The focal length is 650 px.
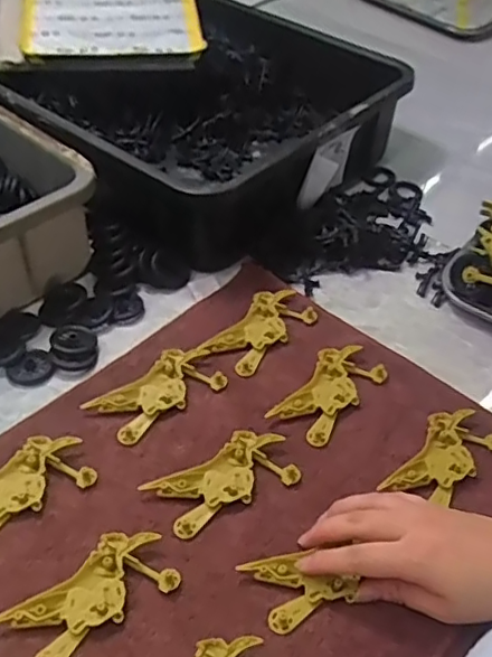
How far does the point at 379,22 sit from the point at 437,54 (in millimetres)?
115

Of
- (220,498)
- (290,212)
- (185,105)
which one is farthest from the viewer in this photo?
(185,105)

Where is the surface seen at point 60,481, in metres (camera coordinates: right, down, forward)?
(-0.131, 0.110, 0.460)

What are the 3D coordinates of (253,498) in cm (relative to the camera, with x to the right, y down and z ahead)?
(0.5, 12.1, 45.1)

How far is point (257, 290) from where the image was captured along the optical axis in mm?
610

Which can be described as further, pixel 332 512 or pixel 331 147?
pixel 331 147

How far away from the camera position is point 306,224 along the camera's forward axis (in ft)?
2.128

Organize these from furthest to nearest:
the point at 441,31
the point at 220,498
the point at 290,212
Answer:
the point at 441,31 → the point at 290,212 → the point at 220,498

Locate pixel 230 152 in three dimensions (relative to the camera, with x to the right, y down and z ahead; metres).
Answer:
(-0.017, -0.205, 0.795)

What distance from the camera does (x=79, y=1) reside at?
0.871 m

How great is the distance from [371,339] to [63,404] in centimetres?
26.7

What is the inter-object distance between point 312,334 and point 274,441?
0.131m

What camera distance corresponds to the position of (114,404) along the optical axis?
0.506 metres

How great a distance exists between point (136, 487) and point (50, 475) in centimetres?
6.3

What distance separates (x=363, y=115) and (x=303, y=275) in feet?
0.586

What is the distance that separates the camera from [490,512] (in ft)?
1.484

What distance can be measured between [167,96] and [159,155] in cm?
7.7

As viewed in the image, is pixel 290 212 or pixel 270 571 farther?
pixel 290 212

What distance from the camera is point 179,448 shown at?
488mm

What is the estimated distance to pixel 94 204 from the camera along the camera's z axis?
2.307 ft

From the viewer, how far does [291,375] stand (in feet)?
1.768

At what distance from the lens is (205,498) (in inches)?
17.62

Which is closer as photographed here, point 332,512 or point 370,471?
point 332,512
